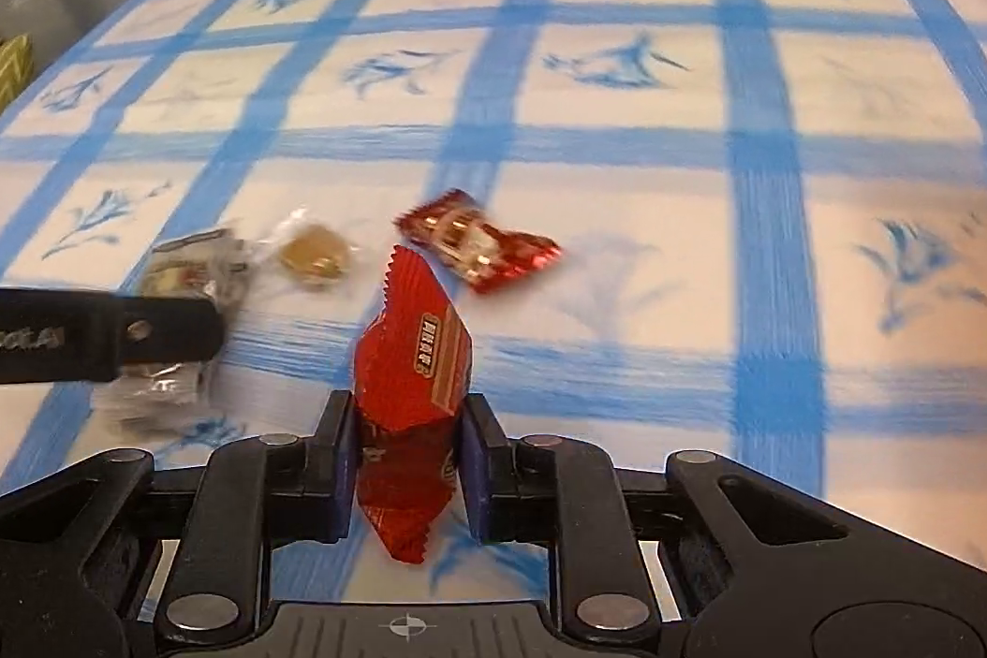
### For a 0.8 centimetres opening, is the red snack packet at (416, 348) narrow enough? Reply YES or NO.
NO

### I'd like the distance from the camera to the red snack packet at (416, 348). I need it in centimeters.
13.0 centimetres

### What is the longest dimension of the red snack packet at (416, 348) in centimeters?
6.1 centimetres

